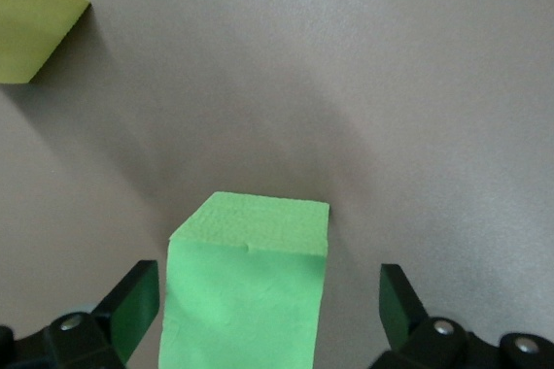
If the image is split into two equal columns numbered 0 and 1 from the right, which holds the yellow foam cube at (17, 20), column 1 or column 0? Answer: column 1
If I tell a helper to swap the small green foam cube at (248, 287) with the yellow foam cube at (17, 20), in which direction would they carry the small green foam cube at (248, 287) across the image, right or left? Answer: left
